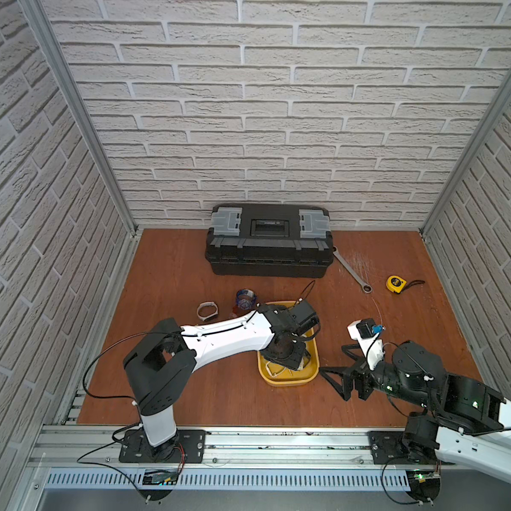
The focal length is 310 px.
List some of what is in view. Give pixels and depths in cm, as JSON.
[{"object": "silver combination wrench", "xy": [366, 288], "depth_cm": 105.4}]
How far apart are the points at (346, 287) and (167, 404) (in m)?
0.74
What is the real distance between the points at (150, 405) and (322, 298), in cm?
69.3
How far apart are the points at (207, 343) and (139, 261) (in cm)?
74.6
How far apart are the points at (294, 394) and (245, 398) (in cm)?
13.5
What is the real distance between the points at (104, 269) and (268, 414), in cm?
73.2
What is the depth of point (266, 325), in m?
0.59
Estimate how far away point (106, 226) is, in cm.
108.5
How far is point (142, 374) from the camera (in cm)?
47.4
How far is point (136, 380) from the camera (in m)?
0.47
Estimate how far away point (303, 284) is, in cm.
106.4
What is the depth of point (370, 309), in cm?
101.1
